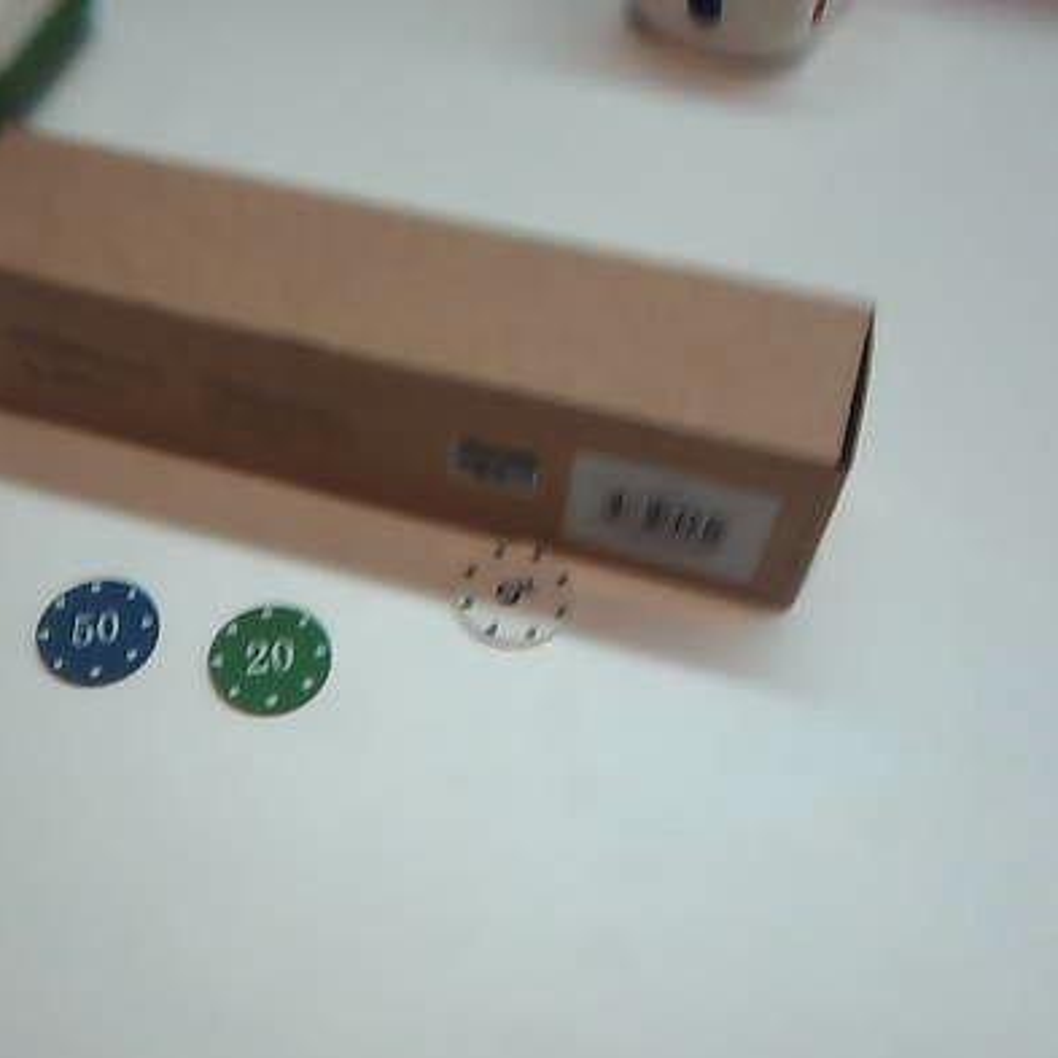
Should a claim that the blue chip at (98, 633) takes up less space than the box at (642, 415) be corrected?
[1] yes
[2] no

[2] no

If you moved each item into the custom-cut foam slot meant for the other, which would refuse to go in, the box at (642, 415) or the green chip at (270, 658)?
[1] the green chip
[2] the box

[2] the box

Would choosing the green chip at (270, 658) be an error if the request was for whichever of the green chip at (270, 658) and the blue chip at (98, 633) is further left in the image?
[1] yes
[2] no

[1] yes

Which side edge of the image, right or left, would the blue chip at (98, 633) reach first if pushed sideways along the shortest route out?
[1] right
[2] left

[2] left

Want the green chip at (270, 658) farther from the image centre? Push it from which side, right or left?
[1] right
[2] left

[1] right

